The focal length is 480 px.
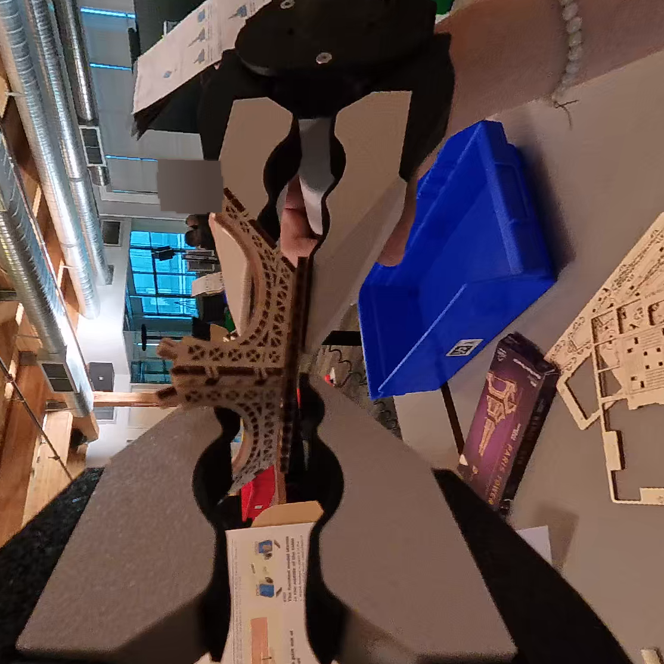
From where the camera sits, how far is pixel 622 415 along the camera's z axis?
0.438 m

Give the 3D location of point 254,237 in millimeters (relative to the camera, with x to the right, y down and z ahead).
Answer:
(-24, -25, 144)

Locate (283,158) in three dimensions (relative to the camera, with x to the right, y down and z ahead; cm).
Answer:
(-2.0, -5.9, 18.9)

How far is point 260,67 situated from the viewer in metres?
0.204

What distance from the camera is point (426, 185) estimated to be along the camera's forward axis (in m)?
0.669

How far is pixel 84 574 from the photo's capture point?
0.063 meters

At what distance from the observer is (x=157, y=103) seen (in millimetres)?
1122

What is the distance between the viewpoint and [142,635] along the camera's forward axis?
0.055m

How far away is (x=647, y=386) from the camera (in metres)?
0.417

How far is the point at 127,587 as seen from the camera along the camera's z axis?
62mm

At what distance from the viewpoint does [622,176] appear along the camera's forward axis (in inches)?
18.95
